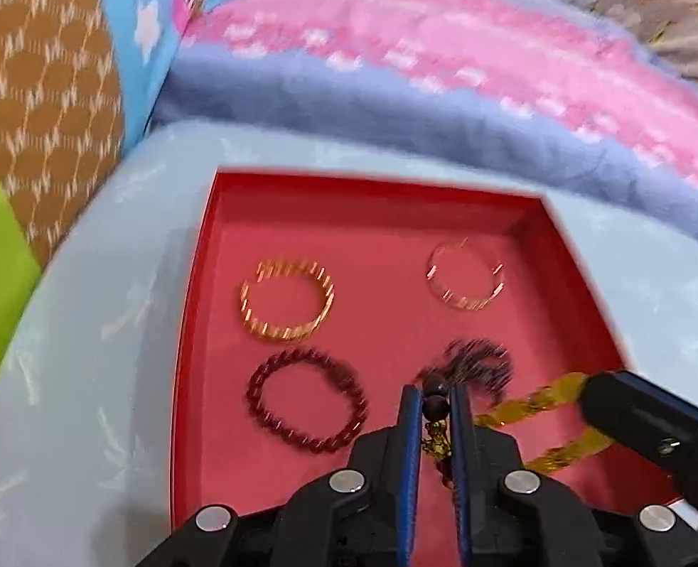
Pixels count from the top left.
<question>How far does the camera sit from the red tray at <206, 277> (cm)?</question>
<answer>25.1</answer>
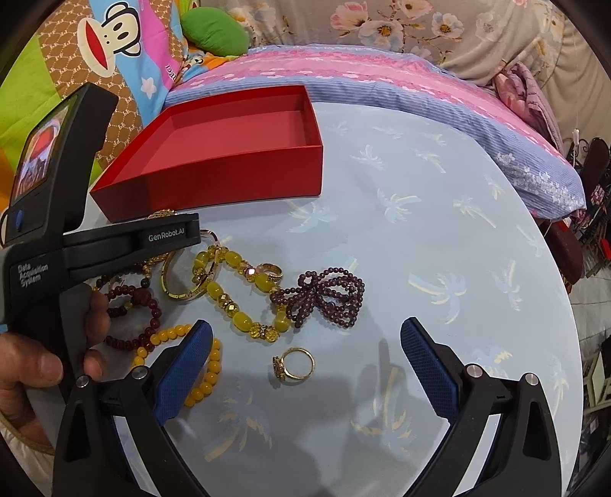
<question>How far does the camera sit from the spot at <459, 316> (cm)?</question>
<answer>14.0</answer>
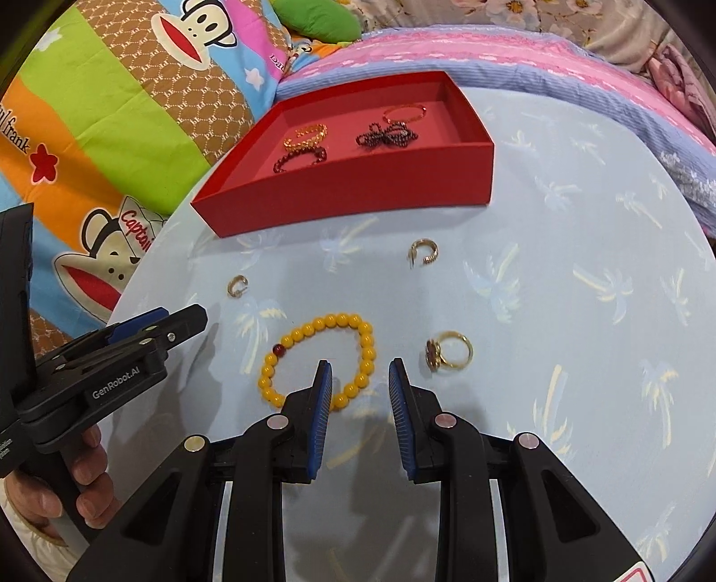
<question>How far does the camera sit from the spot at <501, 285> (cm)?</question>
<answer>14.5</answer>
